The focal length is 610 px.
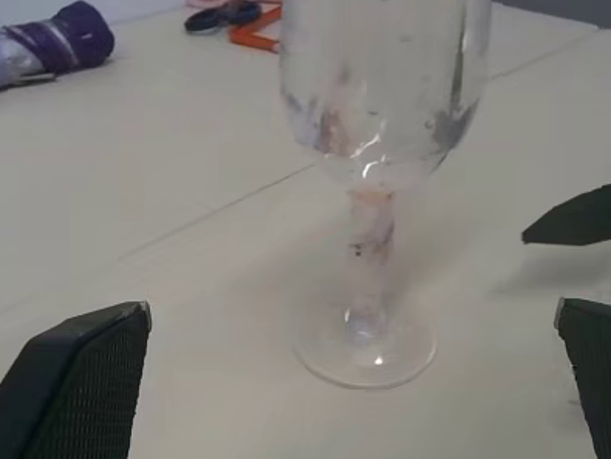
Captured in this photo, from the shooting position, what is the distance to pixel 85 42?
0.554 meters

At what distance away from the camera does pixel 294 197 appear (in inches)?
14.99

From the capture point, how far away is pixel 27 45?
524 mm

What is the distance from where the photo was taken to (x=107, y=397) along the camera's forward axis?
0.268 feet

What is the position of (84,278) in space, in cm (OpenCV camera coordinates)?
(-11.4, 2.6, 31.5)

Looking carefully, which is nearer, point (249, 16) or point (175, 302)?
point (175, 302)

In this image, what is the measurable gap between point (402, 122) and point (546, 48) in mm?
514

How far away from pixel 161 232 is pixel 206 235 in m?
0.026

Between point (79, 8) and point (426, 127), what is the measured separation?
0.473m

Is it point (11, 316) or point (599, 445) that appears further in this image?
point (11, 316)

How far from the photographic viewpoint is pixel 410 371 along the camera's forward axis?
0.847 feet

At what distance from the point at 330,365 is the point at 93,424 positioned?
0.635 feet

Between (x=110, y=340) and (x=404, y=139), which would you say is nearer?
(x=110, y=340)

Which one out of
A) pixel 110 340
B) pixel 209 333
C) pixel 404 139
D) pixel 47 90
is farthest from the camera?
pixel 47 90

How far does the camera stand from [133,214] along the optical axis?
36.6 centimetres

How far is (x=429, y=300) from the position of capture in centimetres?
29.7

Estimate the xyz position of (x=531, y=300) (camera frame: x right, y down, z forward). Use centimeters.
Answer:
(11.0, 3.5, 29.4)

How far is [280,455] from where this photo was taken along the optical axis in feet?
0.736

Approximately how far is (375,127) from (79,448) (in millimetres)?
138

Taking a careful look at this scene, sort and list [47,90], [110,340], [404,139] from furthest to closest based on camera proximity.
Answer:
[47,90]
[404,139]
[110,340]

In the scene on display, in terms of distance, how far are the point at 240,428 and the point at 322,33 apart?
149 mm

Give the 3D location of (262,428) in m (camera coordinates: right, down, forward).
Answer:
(-0.017, 0.078, 0.235)

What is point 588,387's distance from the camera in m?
0.095
